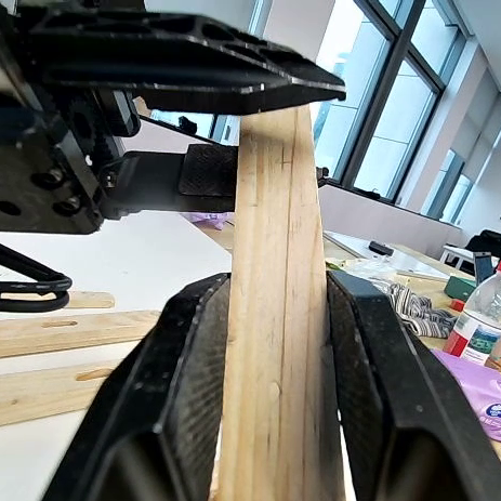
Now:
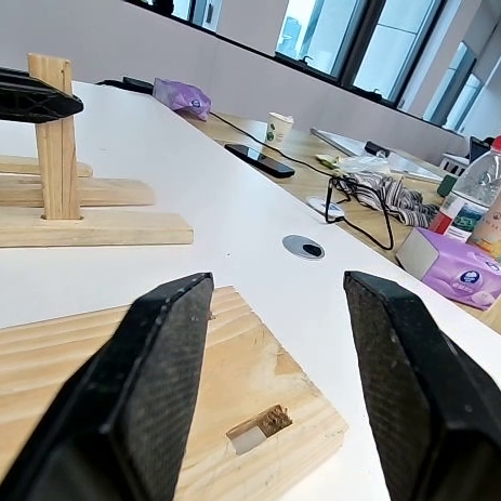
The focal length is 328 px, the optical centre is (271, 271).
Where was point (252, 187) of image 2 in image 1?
hidden
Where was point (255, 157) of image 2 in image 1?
hidden
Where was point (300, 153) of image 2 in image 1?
hidden
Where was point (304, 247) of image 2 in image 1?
hidden
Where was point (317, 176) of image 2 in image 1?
hidden
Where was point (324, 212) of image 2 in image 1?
hidden
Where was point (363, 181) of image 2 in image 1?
hidden
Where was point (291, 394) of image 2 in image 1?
out of view
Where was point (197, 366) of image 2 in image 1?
on the gripper
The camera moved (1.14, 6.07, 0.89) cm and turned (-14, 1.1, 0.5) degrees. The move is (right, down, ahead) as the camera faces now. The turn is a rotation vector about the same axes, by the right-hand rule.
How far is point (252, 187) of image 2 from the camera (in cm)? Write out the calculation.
Match in image 1: hidden, so can't triangulate
Depth by eye ≈ 55.0 cm
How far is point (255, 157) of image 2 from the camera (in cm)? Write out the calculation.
Match in image 1: hidden, so can't triangulate
Depth by eye ≈ 72.5 cm
